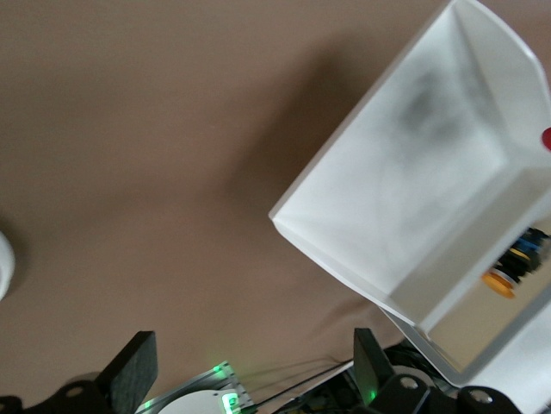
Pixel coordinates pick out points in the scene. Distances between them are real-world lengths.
The vector from the spot at (x=162, y=271) to the spot at (x=376, y=235) has a length of 291 millimeters.
The distance from the camera to the spot at (x=376, y=235) is 395 millimeters.
Relative to the camera, the spot at (x=170, y=153) sits at a depth of 389 millimeters.
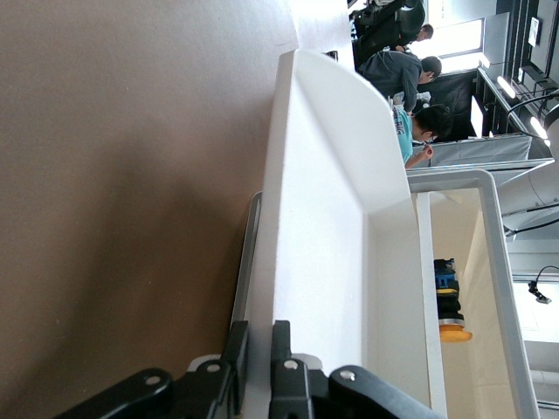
The vector from the spot at (x=283, y=318) to the spot at (x=273, y=149) has a length of 103 millimeters.
The distance from the camera to the spot at (x=134, y=291) is 262 millimeters.
Relative to the camera, the spot at (x=500, y=225) sits at a depth of 332 millimeters.
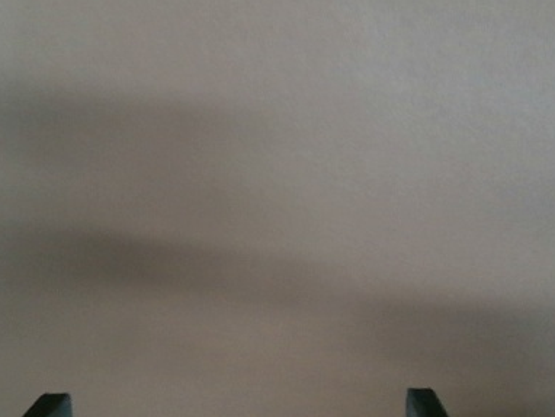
The vector from the spot at (x=483, y=375) to the spot at (x=266, y=204) has a length of 165 millimeters.
The distance from the camera to the spot at (x=279, y=228) is 307 millimeters.
Relative to the camera, the spot at (x=483, y=375) sits at a depth of 333 millimeters.
